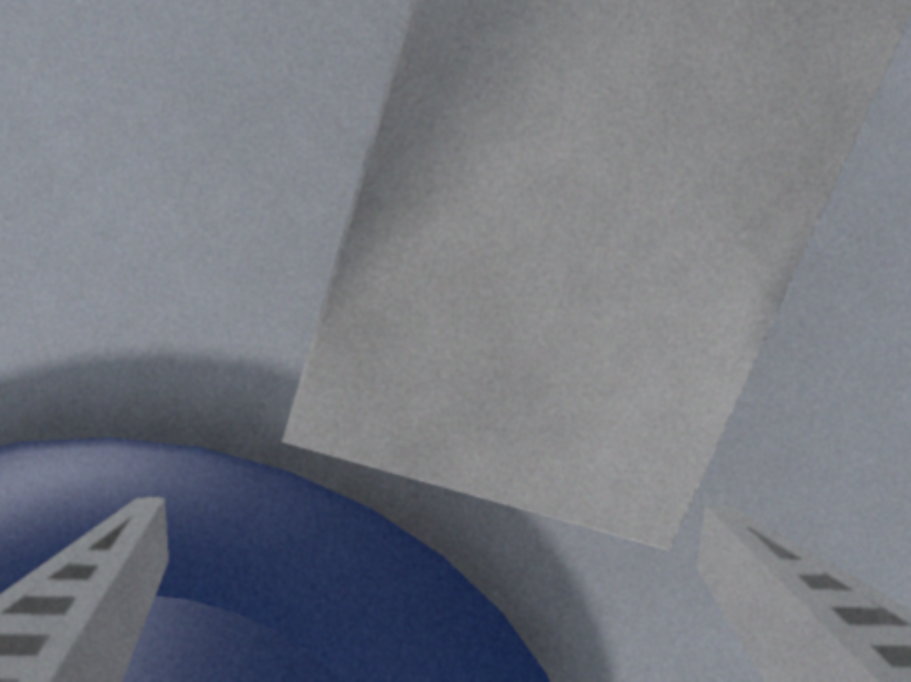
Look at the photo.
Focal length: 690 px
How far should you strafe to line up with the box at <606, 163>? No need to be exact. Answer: 0.03 m to the right
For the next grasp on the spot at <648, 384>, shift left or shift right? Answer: Right
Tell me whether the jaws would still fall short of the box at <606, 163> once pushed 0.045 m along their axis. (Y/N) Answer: N
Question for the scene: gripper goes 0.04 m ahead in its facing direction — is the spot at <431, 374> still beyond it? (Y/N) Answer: N
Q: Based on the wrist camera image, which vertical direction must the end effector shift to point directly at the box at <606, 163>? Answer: Up
